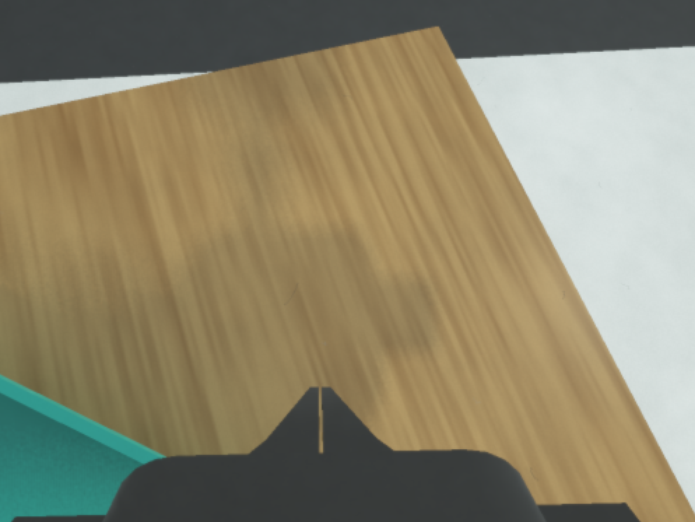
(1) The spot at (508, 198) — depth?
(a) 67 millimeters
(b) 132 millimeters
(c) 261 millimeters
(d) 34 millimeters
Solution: (c) 261 millimeters
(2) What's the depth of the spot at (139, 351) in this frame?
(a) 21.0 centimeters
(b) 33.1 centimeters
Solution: (a) 21.0 centimeters
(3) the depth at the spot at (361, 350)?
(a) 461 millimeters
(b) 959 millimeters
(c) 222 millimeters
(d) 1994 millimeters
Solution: (c) 222 millimeters
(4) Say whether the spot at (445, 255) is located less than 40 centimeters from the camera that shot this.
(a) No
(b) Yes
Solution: (b) Yes
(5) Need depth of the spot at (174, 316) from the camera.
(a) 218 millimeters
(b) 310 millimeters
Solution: (a) 218 millimeters
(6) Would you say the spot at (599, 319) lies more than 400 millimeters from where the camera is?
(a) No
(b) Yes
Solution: (a) No
